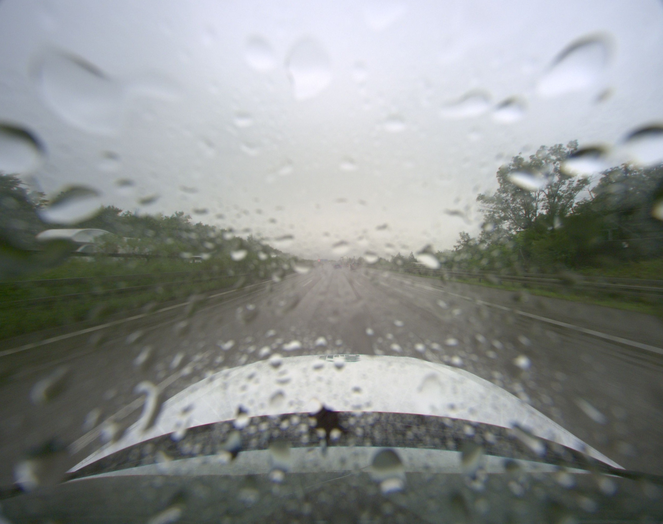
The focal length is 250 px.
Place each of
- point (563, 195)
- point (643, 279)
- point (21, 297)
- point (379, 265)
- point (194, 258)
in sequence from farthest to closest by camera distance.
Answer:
point (379, 265) > point (563, 195) > point (194, 258) > point (643, 279) > point (21, 297)

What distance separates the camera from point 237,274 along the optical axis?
58.3 ft

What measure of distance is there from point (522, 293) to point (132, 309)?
15661mm

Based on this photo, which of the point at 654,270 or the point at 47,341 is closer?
the point at 47,341

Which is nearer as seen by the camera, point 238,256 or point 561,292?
point 561,292

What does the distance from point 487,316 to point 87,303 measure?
36.1ft

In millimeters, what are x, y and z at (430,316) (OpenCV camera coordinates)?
(2629, 1543, 6933)

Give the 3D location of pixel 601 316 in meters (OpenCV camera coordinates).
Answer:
(7.20, 1.49, 6.74)

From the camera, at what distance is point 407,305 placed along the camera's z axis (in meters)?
8.94

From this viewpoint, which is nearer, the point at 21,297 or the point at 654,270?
the point at 21,297

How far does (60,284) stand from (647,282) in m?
16.8

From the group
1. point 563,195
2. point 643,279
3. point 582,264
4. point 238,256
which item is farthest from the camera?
point 563,195

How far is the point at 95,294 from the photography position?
723 cm

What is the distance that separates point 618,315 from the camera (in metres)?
6.87

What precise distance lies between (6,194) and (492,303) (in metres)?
36.9

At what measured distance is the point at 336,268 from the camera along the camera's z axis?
49.0 m

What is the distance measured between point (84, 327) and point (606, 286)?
52.8 ft

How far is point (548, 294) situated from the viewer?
10.4 meters

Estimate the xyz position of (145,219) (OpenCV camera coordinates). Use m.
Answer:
(-29.64, -6.25, 38.58)

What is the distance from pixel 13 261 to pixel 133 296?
278cm

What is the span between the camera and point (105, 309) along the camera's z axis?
7.33 meters

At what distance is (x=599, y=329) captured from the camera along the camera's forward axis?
17.9 ft

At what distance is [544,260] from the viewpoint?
1389cm
